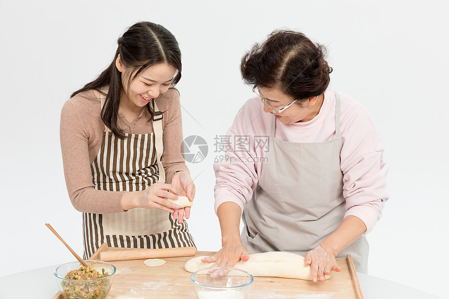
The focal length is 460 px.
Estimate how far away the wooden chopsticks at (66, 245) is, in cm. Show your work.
Edge pixels: (46, 223), (86, 267)
Physical size ≈ 18.8 cm
Apparent size = √((86 − 46)² + (267 − 223)²) = 59 px
Depth = focal length × physical size / apparent size = 460 × 18.8 / 59 = 146.6 cm
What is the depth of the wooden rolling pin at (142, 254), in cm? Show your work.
Edge pixels: (99, 256), (196, 251)
Physical size ≈ 35.7 cm
Apparent size = √((196 − 99)² + (256 − 251)²) = 97 px
Depth = focal length × physical size / apparent size = 460 × 35.7 / 97 = 169.3 cm
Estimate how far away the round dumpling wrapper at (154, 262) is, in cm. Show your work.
Edge pixels: (143, 263), (166, 262)
Physical size ≈ 8.2 cm
Apparent size = √((166 − 143)² + (263 − 262)²) = 23 px
Depth = focal length × physical size / apparent size = 460 × 8.2 / 23 = 164.0 cm
